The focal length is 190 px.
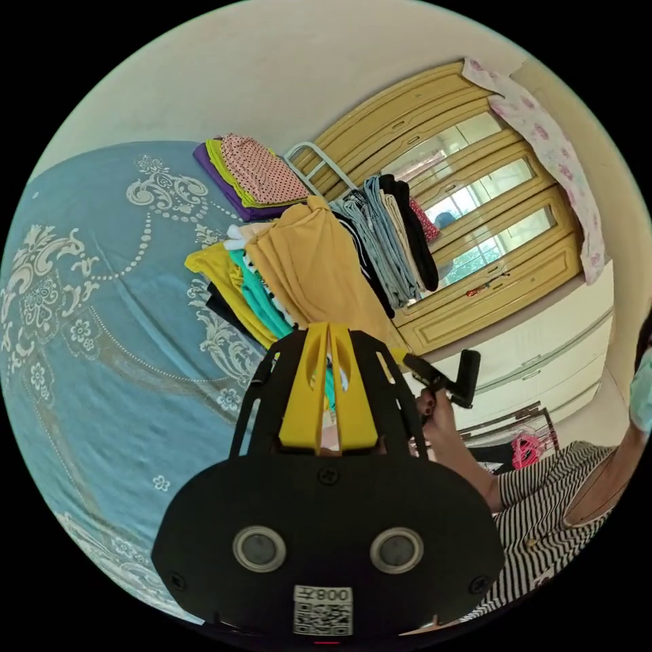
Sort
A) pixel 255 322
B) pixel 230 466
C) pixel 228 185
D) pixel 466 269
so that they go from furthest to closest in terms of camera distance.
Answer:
pixel 466 269 > pixel 228 185 > pixel 255 322 > pixel 230 466

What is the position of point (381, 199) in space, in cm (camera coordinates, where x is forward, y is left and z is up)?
(56.3, -18.5, 46.5)

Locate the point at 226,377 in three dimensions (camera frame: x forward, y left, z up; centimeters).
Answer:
(36.9, 21.8, -9.6)

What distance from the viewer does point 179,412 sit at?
0.27 m

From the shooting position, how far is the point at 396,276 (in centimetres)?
68.0

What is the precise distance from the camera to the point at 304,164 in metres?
1.22

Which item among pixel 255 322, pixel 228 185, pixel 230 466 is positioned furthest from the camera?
pixel 228 185

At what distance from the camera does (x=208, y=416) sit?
30.2 cm

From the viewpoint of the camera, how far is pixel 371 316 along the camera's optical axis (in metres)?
0.51

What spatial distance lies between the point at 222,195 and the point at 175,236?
33.1 cm

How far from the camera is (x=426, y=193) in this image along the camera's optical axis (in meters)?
1.23

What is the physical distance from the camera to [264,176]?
0.63 m

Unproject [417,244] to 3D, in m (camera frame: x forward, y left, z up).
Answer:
(0.655, -0.346, 0.342)

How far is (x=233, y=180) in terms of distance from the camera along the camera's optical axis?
0.56 m

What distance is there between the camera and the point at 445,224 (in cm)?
137.4

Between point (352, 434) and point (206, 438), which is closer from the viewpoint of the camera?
point (352, 434)

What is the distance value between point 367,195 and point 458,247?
1.41 meters

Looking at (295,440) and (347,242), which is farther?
(347,242)

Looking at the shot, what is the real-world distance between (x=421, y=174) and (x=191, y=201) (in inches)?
64.86

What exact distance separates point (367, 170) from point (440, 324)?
1.79 metres

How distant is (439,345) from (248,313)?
8.048 ft

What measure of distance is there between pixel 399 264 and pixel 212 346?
64.1 cm

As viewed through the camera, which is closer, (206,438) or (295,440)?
(295,440)
